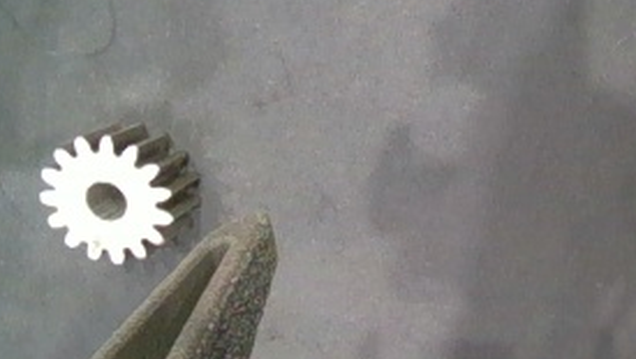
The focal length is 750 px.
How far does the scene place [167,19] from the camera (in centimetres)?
31.9

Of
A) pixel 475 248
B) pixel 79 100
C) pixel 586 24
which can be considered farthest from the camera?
pixel 79 100

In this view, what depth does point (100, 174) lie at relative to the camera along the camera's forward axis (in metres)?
0.31

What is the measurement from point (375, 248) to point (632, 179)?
0.11m

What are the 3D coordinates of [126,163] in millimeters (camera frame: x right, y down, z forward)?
(-69, -5, 306)

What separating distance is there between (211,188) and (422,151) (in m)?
0.09

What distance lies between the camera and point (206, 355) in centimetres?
10.0

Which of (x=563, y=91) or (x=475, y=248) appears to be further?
(x=475, y=248)

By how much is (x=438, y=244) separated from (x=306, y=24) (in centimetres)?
10.2

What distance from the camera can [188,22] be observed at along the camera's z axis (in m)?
0.32

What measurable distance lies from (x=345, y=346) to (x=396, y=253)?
50 mm

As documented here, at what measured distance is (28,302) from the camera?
14.37 inches

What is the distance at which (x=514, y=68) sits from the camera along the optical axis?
0.29 m

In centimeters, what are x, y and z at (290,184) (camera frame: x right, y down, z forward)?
(-1.0, 0.2, 32.4)

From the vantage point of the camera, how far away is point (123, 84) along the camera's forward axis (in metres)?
0.33

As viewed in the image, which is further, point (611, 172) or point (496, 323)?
point (496, 323)

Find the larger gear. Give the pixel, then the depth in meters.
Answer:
(112, 200), 0.322 meters

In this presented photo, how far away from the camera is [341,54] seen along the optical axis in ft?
1.00
